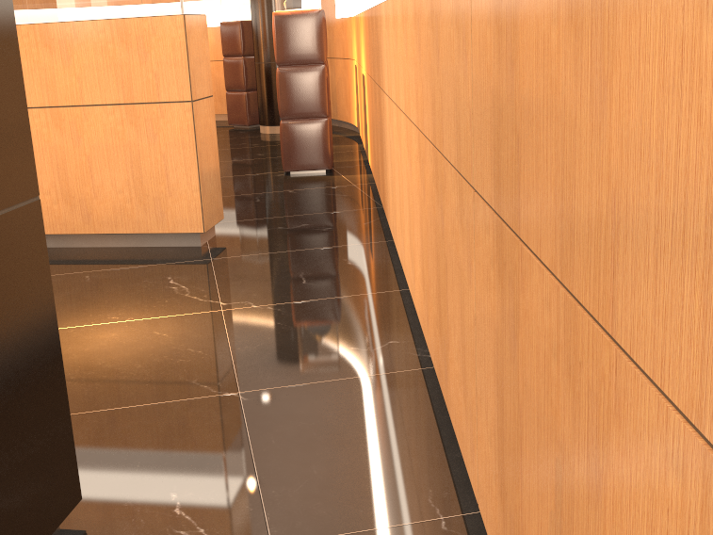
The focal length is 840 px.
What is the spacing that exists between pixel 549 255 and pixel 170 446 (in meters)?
1.85

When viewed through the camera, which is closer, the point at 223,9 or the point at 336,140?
the point at 336,140

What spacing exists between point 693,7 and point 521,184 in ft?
2.38

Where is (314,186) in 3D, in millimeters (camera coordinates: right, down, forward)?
(-367, -697, 7191)

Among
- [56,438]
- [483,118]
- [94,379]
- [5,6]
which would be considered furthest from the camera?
[94,379]

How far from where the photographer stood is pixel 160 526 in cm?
234

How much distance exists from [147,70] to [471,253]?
11.7 ft

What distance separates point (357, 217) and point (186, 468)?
3.52 m

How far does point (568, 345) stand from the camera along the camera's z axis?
4.00ft

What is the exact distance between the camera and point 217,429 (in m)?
2.89

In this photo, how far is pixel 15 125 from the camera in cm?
203

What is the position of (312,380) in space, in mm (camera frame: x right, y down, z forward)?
(-172, 435, 3253)

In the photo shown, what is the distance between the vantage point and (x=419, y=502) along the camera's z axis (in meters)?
2.40

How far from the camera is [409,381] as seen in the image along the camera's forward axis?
3199mm

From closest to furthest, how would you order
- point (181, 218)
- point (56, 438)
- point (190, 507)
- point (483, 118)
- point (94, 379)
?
point (483, 118) < point (56, 438) < point (190, 507) < point (94, 379) < point (181, 218)

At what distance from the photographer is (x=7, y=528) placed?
6.61 ft

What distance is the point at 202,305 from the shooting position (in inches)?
165

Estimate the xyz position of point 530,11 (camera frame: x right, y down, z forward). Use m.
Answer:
(0.27, -0.40, 1.31)

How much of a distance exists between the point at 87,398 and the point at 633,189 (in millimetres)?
2685

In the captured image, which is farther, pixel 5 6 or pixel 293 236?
pixel 293 236

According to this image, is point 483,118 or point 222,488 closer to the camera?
point 483,118

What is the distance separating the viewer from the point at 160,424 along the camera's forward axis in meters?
2.94

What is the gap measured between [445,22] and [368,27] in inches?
168
